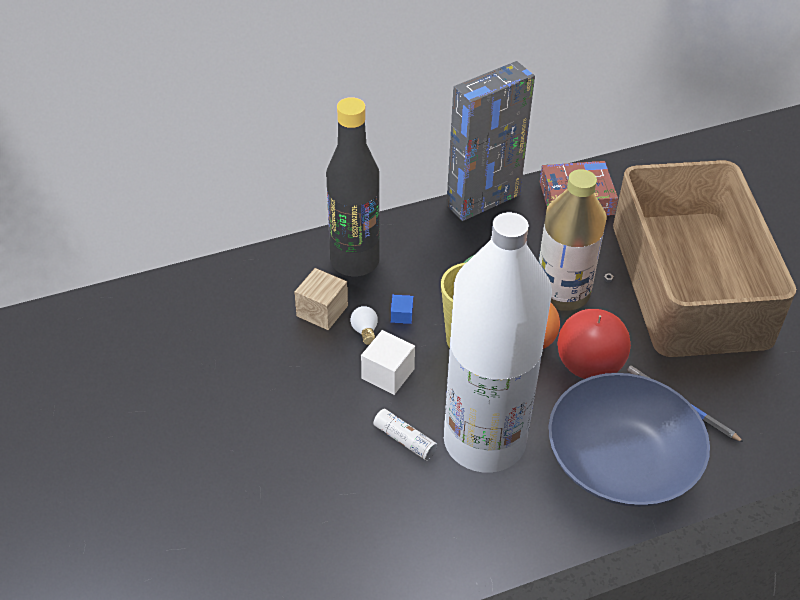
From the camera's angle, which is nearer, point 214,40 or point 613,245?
point 613,245

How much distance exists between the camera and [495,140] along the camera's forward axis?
1.33m

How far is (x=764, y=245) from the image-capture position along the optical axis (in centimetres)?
127.0

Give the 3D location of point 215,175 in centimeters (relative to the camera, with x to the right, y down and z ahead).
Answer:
(-39.3, -26.5, 236.4)

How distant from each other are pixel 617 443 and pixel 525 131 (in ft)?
1.34

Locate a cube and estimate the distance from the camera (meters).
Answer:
(321, 298), 1.246 meters

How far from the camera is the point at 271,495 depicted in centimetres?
112.2

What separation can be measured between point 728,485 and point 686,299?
0.837ft

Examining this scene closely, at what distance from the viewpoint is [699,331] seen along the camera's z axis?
1.22 meters

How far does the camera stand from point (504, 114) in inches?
51.40

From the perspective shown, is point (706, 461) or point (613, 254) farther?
point (613, 254)

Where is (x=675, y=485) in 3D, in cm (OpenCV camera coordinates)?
(27.7, 18.7, 111.7)

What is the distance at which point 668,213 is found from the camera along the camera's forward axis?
1.40 m

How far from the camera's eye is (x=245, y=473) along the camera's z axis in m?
1.14

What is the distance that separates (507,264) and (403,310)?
0.33 m

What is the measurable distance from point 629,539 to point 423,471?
8.52 inches

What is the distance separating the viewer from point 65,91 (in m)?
2.55

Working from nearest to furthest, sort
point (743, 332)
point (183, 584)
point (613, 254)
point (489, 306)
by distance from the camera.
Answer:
point (489, 306)
point (183, 584)
point (743, 332)
point (613, 254)
